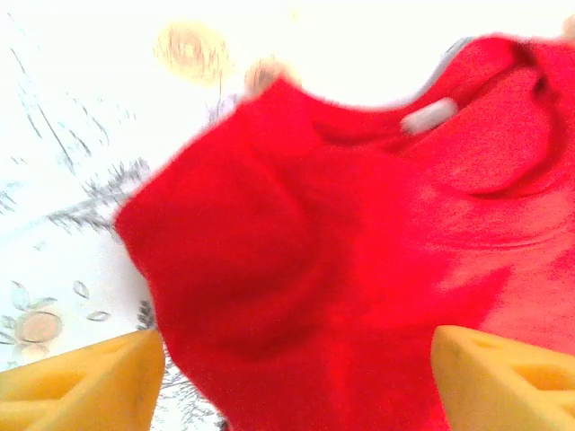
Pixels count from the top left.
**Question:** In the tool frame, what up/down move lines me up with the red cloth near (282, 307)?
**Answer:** down 2.2 cm

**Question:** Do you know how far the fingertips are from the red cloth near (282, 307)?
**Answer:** 4.6 cm

